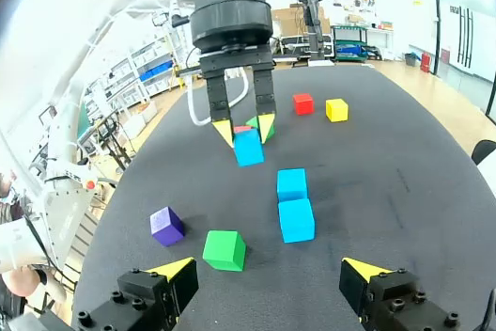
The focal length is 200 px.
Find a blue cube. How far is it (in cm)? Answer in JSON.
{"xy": [298, 224], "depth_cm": 17.2}
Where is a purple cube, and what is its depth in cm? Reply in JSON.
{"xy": [166, 224], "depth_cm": 19.1}
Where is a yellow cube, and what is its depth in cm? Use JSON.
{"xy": [337, 109], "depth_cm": 30.2}
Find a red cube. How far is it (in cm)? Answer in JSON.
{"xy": [303, 102], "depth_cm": 33.1}
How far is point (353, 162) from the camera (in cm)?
25.1
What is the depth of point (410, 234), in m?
0.171
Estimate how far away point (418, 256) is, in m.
0.154
